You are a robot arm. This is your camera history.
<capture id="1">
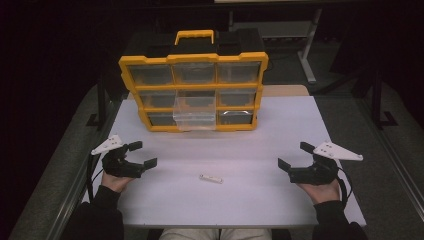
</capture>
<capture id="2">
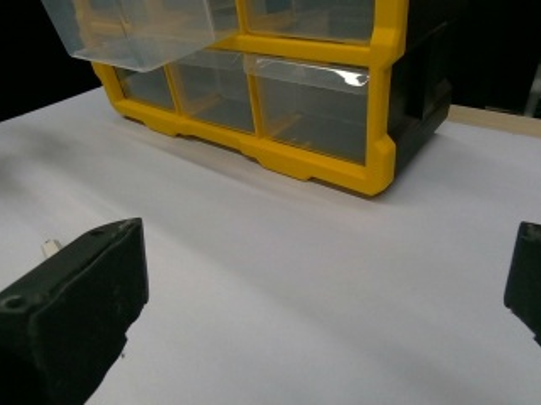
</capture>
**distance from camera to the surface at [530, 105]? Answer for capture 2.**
Its depth is about 52.1 inches.

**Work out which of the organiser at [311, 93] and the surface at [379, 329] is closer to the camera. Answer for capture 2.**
The surface at [379, 329] is nearer.

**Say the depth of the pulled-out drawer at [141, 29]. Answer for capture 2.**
Roughly 9.7 inches from the viewpoint.

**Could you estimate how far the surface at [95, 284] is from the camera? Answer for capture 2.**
Around 2.8 inches.

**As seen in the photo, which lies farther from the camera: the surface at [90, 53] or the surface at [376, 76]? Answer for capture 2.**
Farther: the surface at [90, 53]

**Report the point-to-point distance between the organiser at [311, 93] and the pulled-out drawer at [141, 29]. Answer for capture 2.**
They're about 5.2 inches apart.

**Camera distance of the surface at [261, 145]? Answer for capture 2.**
The surface at [261, 145] sits about 13.8 inches away.

